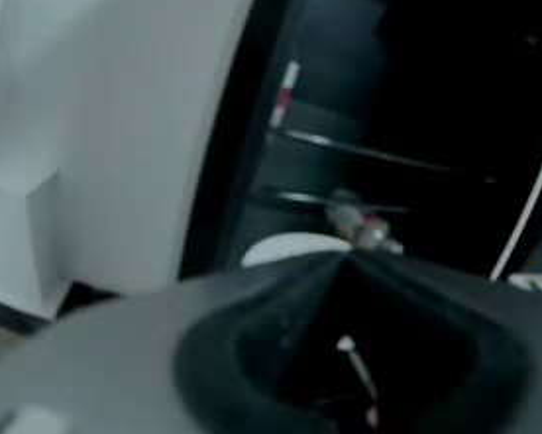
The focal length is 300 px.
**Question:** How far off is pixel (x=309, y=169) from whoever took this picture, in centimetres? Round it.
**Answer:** roughly 55 cm

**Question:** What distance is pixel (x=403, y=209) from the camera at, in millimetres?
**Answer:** roughly 458 mm

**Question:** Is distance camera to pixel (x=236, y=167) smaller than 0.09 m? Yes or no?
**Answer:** no

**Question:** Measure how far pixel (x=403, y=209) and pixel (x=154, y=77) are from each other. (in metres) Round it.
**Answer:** roughly 0.48 m

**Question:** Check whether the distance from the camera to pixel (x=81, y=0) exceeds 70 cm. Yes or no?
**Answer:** no

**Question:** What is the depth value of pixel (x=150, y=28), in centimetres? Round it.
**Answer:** roughly 43 cm

